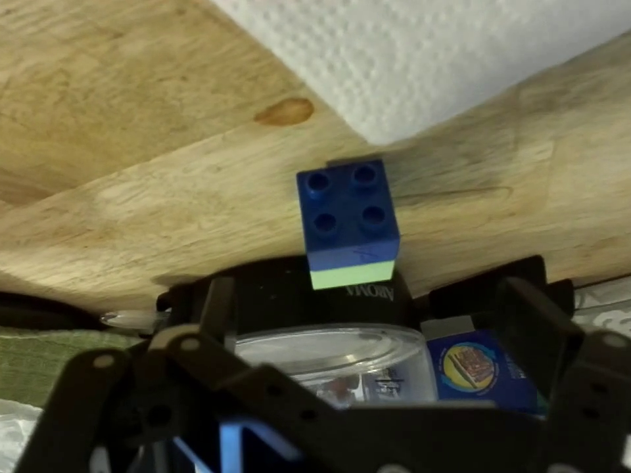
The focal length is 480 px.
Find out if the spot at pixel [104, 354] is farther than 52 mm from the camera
Yes.
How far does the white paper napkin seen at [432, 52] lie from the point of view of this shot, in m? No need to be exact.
0.12
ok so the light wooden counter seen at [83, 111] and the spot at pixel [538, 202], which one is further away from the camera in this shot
spot at pixel [538, 202]
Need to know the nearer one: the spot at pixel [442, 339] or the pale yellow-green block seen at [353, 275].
pale yellow-green block seen at [353, 275]
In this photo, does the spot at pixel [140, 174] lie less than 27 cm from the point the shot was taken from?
Yes.
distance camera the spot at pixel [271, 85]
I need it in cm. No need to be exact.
13
